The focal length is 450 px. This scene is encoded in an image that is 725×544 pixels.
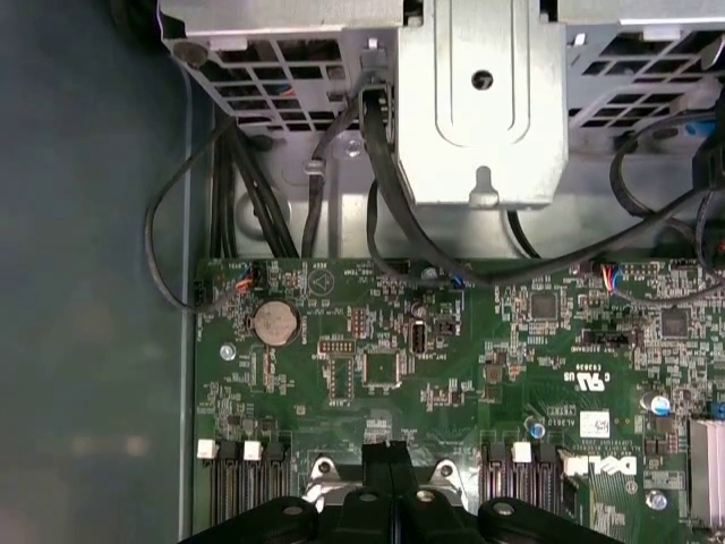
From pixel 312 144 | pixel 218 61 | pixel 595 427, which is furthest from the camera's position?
pixel 312 144

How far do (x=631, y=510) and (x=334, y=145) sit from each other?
0.218m

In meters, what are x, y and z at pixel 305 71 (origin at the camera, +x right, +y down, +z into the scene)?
(-0.020, -0.073, 0.160)

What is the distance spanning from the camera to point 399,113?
0.426ft

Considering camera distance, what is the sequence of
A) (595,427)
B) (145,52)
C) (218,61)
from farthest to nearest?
(595,427) → (145,52) → (218,61)

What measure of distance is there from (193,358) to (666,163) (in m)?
0.248

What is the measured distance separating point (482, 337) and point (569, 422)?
54 mm

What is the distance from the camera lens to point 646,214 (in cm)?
19.0

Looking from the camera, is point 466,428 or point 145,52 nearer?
point 145,52

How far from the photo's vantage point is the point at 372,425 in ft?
0.678

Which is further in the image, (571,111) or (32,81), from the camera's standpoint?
(571,111)

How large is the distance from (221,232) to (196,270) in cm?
2.5

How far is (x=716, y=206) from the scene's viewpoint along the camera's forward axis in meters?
0.211

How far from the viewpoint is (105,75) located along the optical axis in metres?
0.151

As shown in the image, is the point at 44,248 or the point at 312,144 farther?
the point at 312,144

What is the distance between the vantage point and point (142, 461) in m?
0.173

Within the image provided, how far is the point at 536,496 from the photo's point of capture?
19.5cm

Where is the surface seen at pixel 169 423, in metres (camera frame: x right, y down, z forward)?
(-0.083, 0.064, 0.195)

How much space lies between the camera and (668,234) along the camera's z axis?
0.214m

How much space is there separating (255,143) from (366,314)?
104 mm

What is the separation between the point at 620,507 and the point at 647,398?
0.050 meters

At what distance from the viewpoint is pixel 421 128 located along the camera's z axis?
0.129 m

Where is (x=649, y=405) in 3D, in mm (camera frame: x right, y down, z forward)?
(128, 57, 197)
